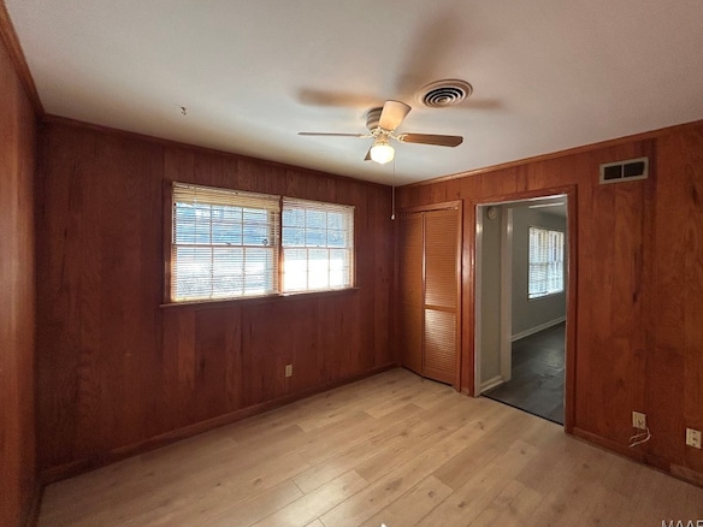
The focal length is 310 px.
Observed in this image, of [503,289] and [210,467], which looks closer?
[210,467]

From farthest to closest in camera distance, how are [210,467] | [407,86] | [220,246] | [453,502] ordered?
[220,246] → [210,467] → [453,502] → [407,86]

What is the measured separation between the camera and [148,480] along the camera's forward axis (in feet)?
7.26

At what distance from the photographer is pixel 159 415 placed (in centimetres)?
258

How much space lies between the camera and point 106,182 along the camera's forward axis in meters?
2.33

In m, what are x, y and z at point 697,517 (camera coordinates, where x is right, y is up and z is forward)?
(2.01, -1.48, 1.75)

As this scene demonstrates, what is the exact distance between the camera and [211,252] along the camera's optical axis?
2.76 meters

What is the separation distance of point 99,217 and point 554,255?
7.20m

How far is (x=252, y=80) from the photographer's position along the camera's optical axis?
1.63m

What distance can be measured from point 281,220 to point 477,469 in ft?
8.76

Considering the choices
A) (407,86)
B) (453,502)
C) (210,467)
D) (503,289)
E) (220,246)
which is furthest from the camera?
(503,289)

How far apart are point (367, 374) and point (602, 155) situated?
129 inches

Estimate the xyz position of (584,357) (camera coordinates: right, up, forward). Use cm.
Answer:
(195, -79, 252)

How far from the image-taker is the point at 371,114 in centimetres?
191

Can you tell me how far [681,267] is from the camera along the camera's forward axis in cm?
204

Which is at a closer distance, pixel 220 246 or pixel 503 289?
pixel 220 246

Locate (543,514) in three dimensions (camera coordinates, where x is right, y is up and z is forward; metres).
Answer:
(1.14, -1.48, 1.82)

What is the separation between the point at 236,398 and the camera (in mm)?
2954

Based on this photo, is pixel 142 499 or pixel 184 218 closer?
pixel 142 499

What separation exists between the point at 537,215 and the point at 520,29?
5.35 m

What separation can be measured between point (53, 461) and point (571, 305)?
4034 mm

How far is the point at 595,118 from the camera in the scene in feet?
6.42

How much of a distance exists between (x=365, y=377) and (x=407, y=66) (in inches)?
133
